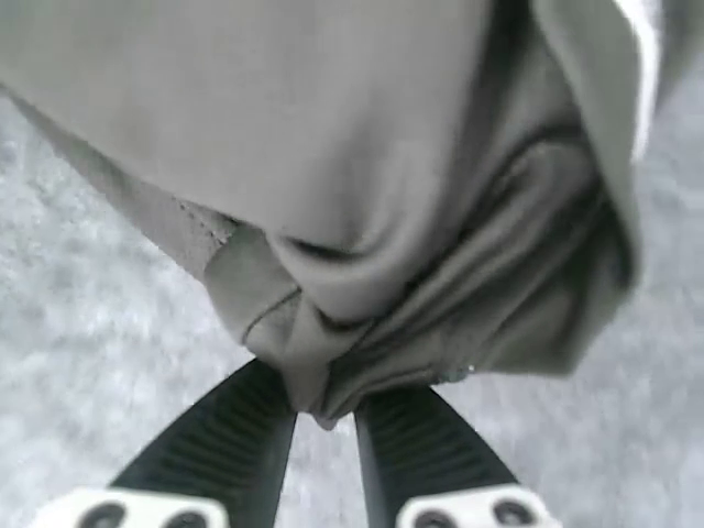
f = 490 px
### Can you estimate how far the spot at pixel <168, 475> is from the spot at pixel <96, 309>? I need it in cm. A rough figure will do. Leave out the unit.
7

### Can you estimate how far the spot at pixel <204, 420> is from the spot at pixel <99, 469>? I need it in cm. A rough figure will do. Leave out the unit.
9

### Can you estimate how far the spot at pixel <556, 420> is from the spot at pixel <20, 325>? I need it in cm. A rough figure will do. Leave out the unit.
15

